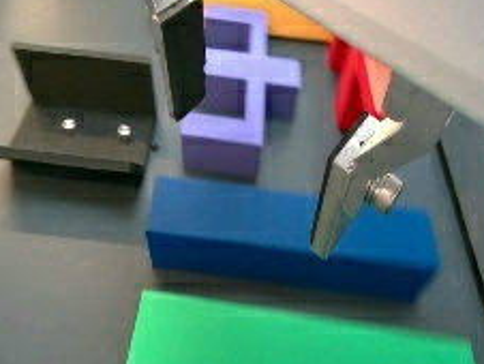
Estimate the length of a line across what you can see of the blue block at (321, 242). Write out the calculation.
True size ≈ 19.8 cm
Edge pixels: (148, 219), (438, 258)
Size in pixels = √((438 − 148)² + (258 − 219)²) = 293 px
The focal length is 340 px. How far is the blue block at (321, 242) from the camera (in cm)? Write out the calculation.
Depth = focal length × true size ÷ size in pixels = 340 × 19.8 ÷ 293 = 23.0 cm
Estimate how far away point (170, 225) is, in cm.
22.4
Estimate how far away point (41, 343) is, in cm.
22.2
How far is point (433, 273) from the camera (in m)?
0.23
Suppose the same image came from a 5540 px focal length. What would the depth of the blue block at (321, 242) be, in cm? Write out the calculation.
Depth = focal length × true size ÷ size in pixels = 5540 × 19.8 ÷ 293 = 374.4 cm
